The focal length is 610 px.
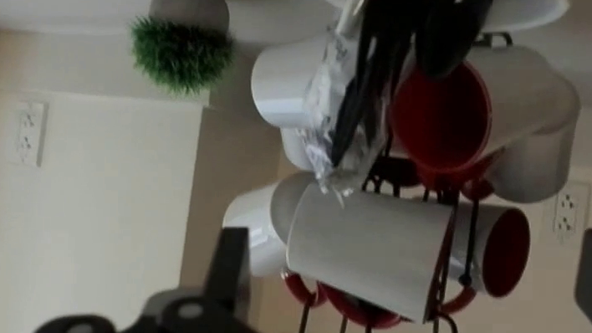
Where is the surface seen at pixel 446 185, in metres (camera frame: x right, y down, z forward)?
(0.119, 0.015, 0.486)

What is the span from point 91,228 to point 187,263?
0.183 metres

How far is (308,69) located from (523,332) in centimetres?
74.6

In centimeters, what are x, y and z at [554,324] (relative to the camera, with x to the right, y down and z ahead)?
(43.0, 26.2, 101.7)

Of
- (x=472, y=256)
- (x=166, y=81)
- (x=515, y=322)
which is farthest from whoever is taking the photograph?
(x=515, y=322)

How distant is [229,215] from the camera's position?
59.9cm

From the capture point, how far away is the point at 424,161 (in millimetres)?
445

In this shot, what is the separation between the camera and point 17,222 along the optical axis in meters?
1.065

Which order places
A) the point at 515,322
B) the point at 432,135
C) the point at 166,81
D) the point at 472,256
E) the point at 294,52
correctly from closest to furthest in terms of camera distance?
the point at 432,135 < the point at 294,52 < the point at 472,256 < the point at 166,81 < the point at 515,322

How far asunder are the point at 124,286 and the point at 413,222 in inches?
25.94

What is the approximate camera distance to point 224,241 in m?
0.140

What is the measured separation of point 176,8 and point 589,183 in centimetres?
74.3

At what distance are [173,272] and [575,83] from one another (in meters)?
0.660

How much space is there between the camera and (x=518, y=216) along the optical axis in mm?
592

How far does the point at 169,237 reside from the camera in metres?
0.942

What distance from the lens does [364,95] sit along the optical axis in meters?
0.240

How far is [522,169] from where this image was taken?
1.813ft

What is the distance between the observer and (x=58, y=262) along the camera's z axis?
3.355 feet

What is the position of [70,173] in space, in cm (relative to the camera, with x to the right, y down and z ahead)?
(-37.7, 1.2, 102.5)

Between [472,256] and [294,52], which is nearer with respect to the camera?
[294,52]

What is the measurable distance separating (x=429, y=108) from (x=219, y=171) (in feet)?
1.897

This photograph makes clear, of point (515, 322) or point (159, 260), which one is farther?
point (515, 322)
